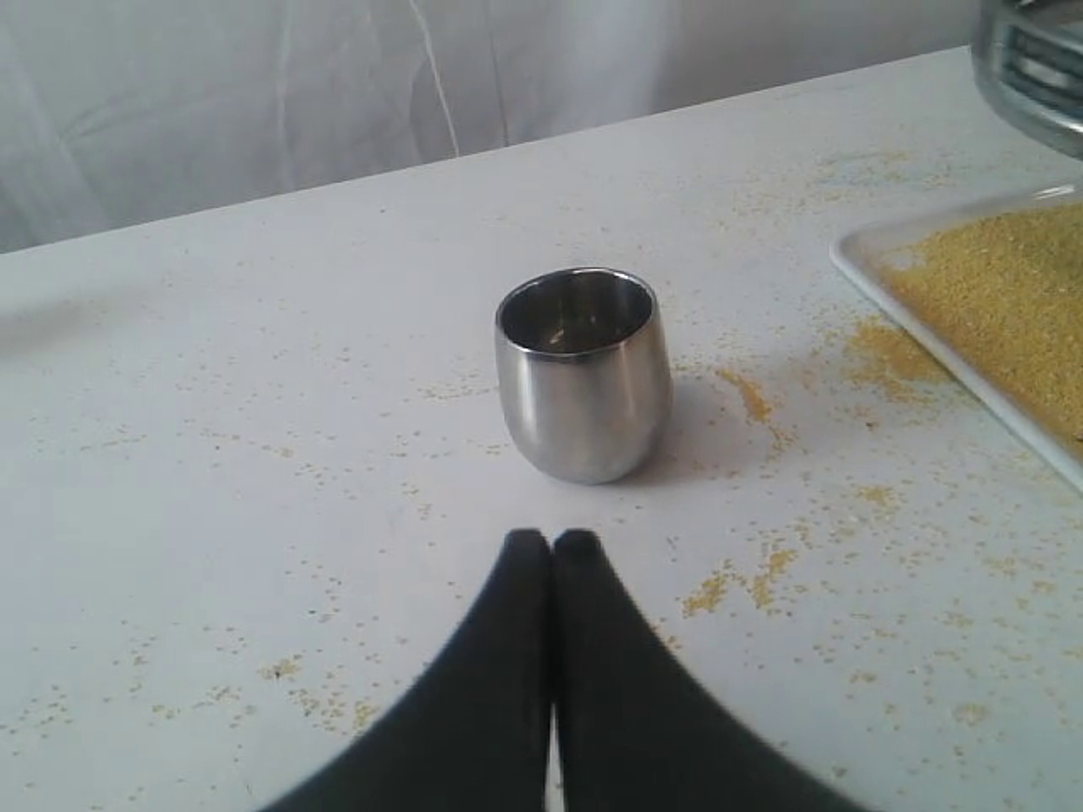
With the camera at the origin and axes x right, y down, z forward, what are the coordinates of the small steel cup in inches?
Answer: (0.3, -0.9, 14.3)
